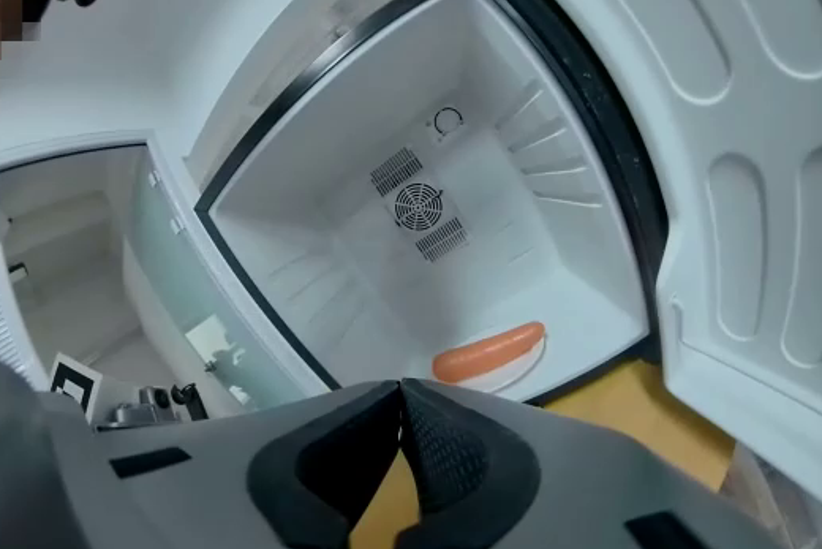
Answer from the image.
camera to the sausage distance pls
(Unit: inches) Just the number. 12.6
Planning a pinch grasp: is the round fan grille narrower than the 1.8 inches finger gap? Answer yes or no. No
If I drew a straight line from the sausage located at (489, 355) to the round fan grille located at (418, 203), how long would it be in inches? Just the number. 10.7
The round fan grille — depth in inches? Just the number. 16.2
